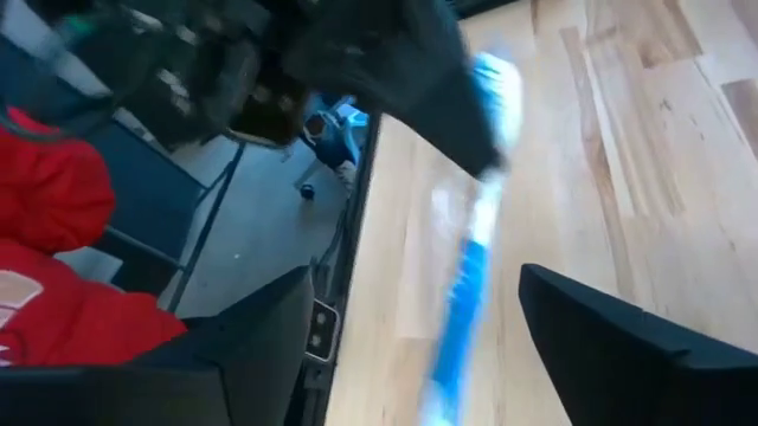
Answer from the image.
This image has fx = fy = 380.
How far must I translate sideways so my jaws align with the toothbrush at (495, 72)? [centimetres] With respect to the gripper tips, the lateral displacement of the toothbrush at (495, 72) is 2.8 cm right.
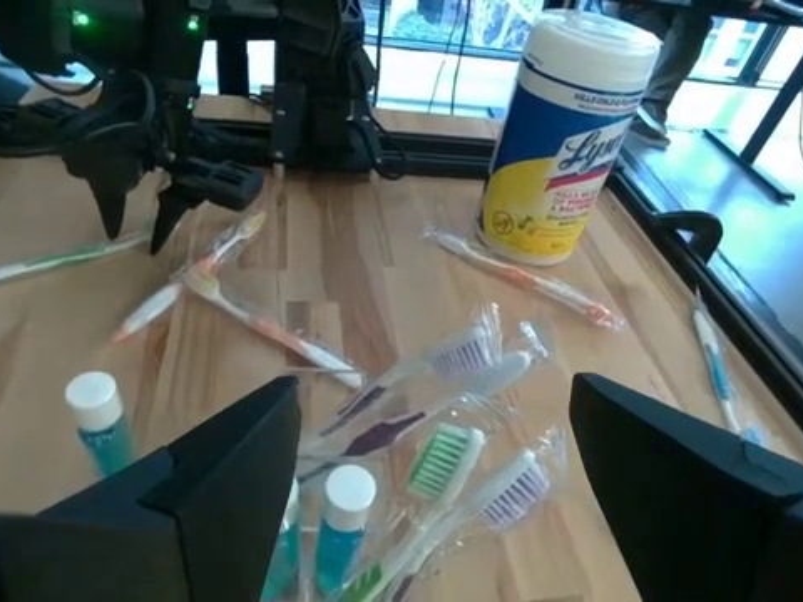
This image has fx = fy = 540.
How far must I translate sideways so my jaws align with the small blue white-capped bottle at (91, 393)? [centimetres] With respect to the gripper tips, the lateral displacement of the small blue white-capped bottle at (91, 393) is 15.8 cm left.
